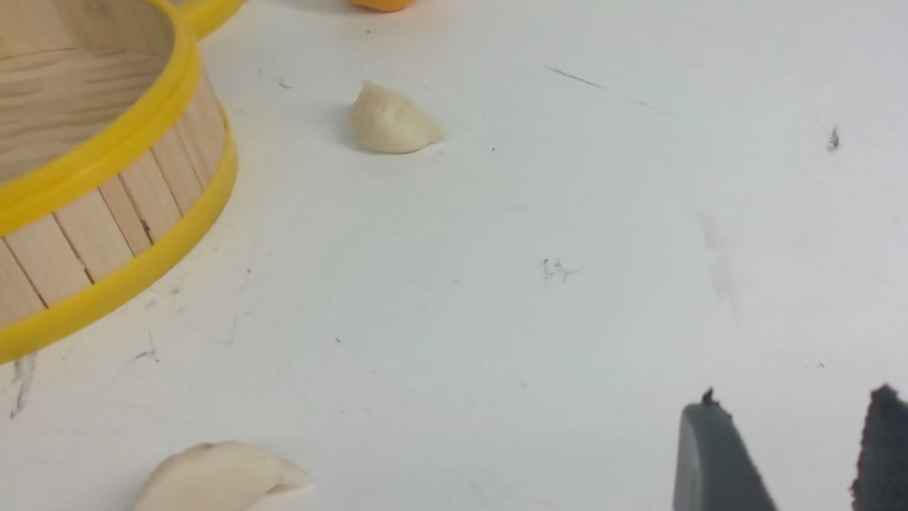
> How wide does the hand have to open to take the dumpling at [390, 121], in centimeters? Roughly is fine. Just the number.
3
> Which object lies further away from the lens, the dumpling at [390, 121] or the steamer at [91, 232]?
dumpling
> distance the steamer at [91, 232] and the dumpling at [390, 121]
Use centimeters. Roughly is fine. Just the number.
14
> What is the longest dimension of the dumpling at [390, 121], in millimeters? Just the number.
47
